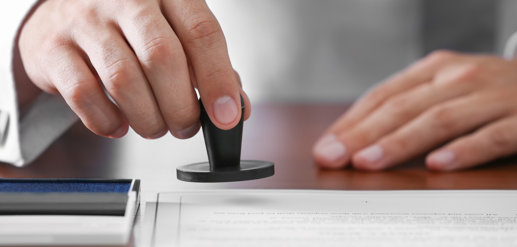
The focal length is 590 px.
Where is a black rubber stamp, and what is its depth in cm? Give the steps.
Location: (224, 156)
Endpoints: (178, 167), (273, 169)
Span in pixels = √((273 - 178)² + (169 - 167)²) = 95 px
Actual span ≈ 4.2 cm
Distance from the camera = focal length · actual span / span in pixels = 590 · 4.2 / 95 = 26.1 cm
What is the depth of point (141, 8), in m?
0.25
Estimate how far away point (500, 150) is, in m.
0.32
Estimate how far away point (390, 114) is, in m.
0.36
